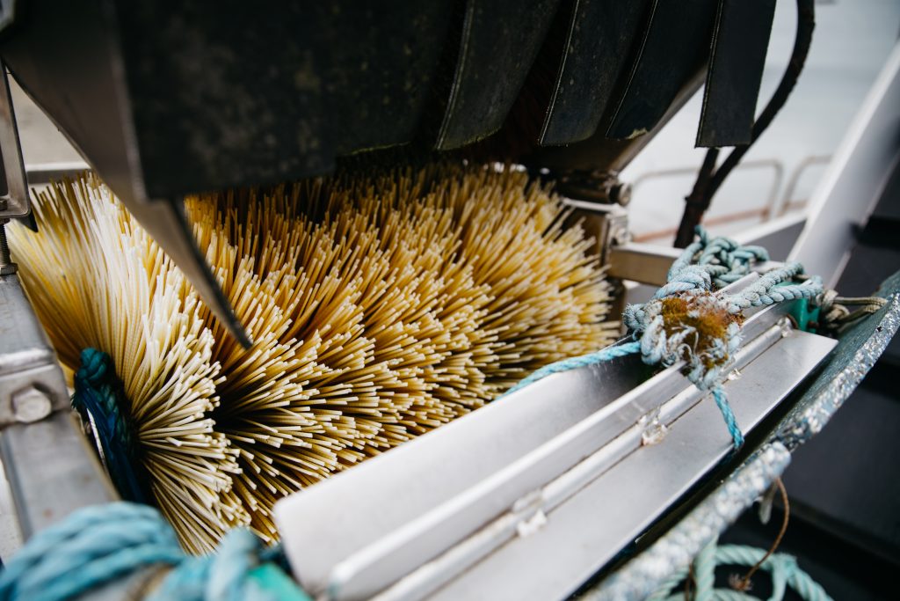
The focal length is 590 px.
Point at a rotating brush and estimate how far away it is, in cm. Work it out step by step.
Location: (316, 324)
Opposite edges: (61, 360), (600, 278)
Apparent span = √((600 − 61)² + (360 − 278)²) = 545 px
True span ≈ 65.8 cm
Distance from the camera = focal length × true span / apparent span = 590 × 65.8 / 545 = 71.2 cm
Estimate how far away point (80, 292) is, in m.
0.694
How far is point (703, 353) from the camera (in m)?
0.570
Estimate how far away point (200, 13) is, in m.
0.373
